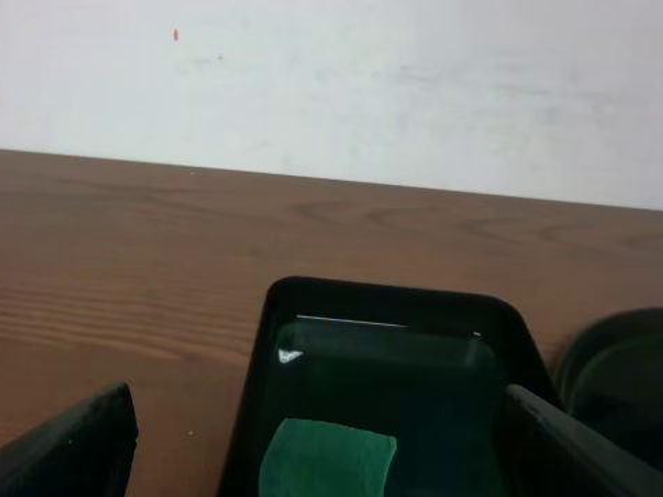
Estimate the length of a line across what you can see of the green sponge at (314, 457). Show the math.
Actual size ≈ 6.7 cm
Edge pixels: (264, 457), (392, 457)
Size in the image = 392 - 264 = 128 px
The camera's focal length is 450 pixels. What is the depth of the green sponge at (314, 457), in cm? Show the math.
Depth = focal length · actual size / size in the image = 450 · 6.7 / 128 = 23.6 cm
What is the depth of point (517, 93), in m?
0.54
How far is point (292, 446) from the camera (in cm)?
23.4
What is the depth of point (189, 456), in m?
0.26
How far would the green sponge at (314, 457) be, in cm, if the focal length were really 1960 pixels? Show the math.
Depth = focal length · actual size / size in the image = 1960 · 6.7 / 128 = 102.6 cm
